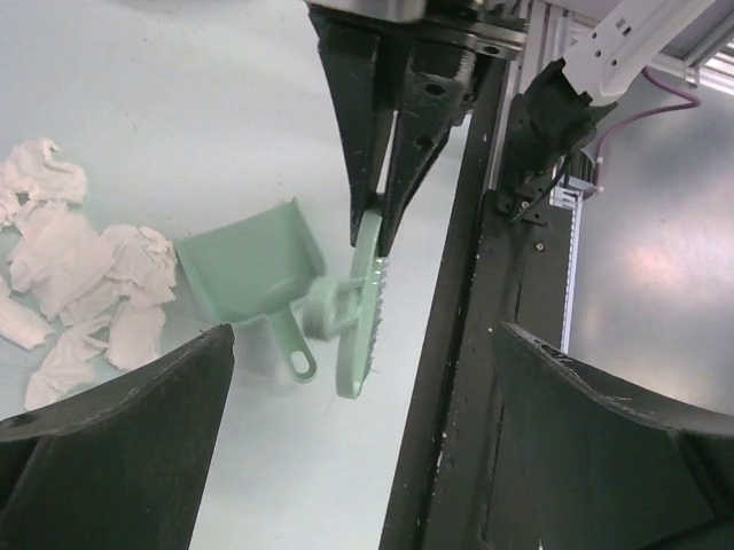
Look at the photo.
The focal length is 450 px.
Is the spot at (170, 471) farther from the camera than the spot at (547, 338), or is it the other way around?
spot at (547, 338)
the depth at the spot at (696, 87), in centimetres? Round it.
71
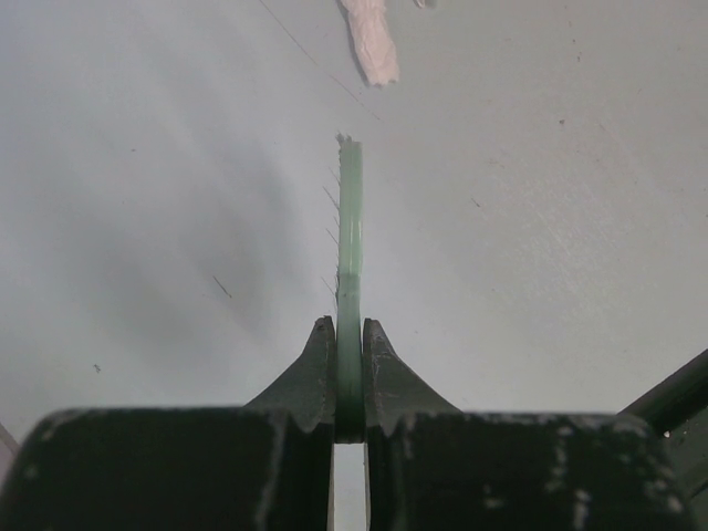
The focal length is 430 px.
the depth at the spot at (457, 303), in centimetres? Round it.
39
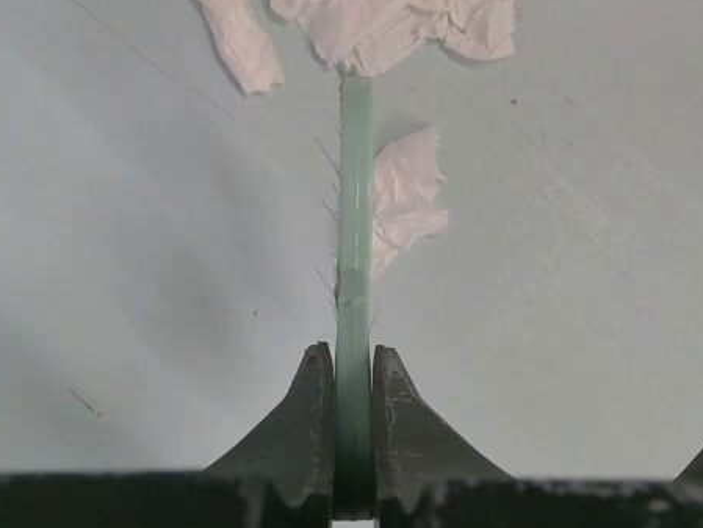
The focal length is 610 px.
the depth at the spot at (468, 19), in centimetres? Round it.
40
